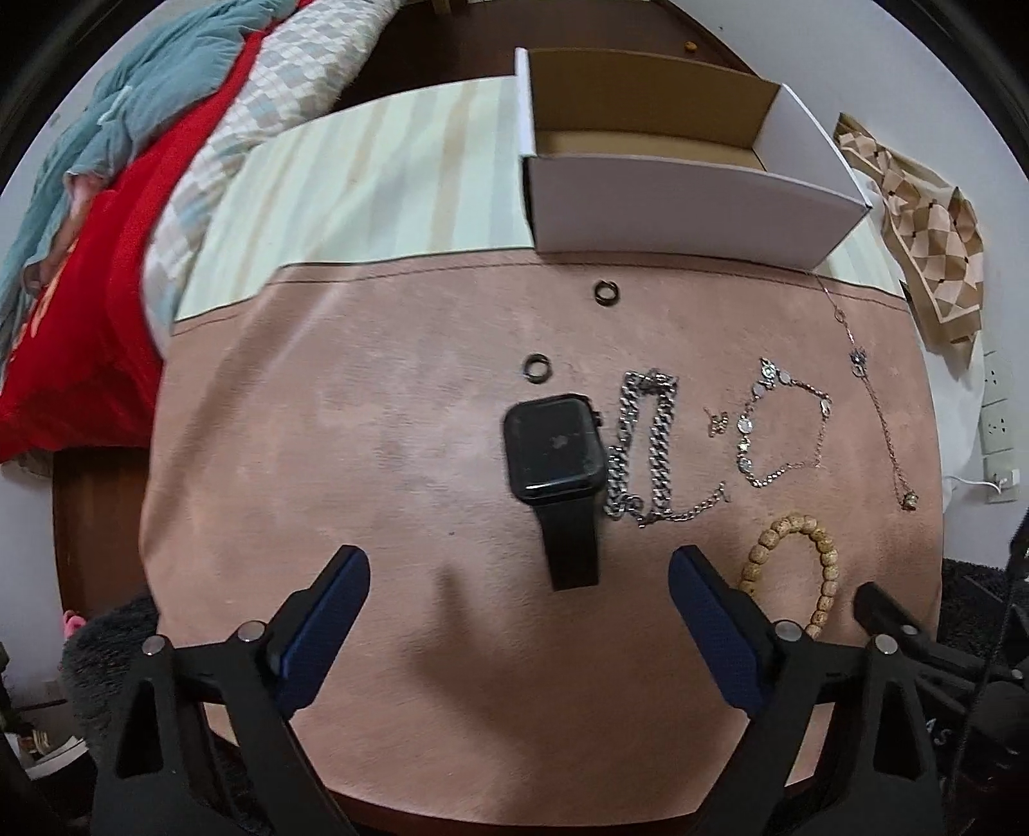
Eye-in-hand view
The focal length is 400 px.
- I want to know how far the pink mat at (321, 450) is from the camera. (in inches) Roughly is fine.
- 7 inches.
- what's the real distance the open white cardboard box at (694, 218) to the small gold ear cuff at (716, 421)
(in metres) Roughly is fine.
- 0.10 metres.
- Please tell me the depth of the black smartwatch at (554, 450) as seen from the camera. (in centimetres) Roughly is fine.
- 13 centimetres.
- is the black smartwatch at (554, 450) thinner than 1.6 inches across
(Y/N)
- Y.
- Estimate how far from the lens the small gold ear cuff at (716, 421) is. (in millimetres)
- 171 millimetres.
